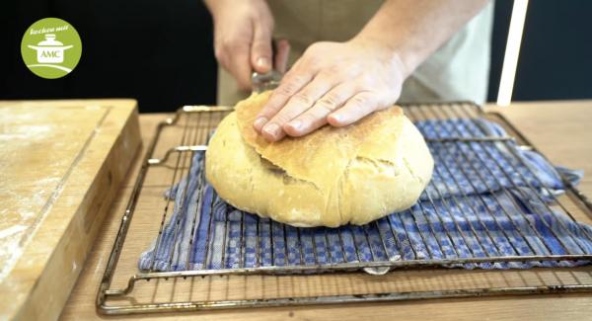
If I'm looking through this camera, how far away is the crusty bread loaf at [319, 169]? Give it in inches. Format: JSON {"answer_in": 33.3}
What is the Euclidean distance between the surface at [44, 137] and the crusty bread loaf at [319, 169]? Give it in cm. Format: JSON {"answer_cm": 37.4}
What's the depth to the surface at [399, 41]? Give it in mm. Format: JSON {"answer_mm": 989}
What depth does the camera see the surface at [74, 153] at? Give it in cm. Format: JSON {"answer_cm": 95.3}
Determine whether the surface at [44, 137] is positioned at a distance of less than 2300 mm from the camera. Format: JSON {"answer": true}
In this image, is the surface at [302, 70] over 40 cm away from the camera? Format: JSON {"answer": true}
